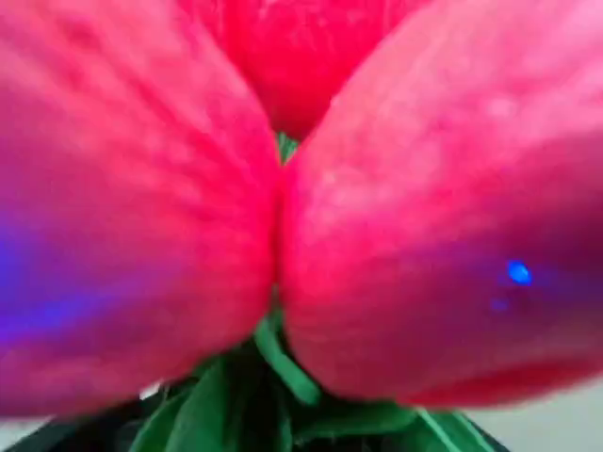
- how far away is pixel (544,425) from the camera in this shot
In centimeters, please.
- 40.2cm
